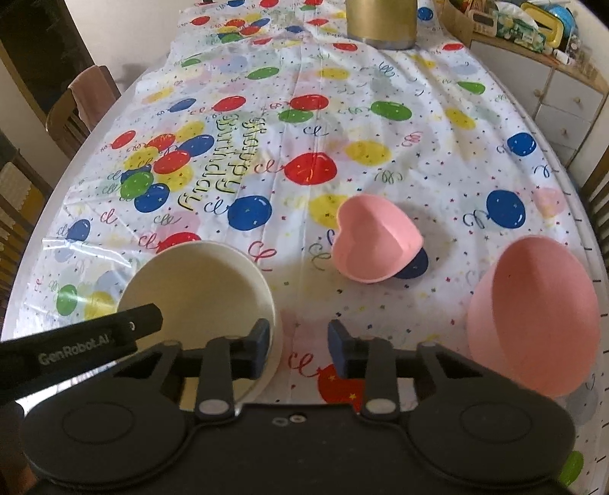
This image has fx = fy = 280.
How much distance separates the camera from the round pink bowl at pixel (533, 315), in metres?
0.171
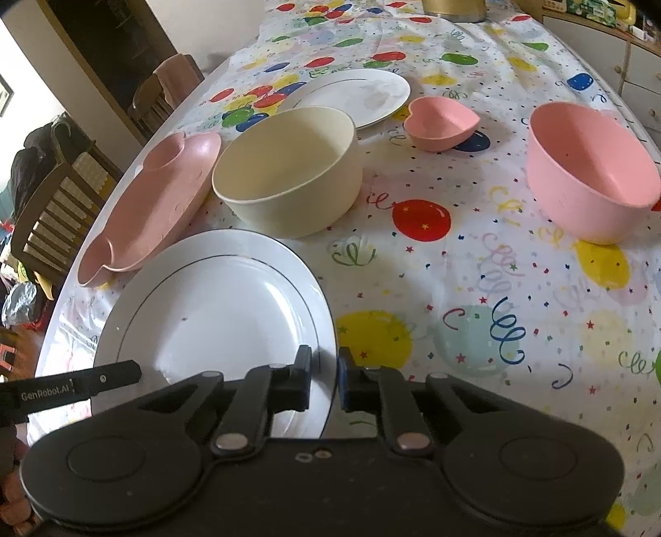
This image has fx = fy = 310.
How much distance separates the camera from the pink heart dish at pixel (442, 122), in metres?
0.250
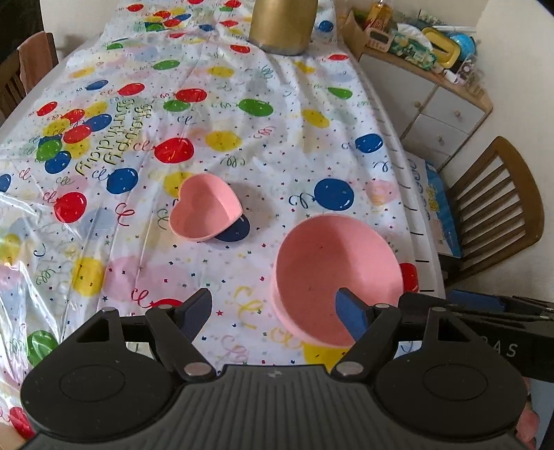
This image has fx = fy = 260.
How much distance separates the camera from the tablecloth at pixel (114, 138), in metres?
0.285
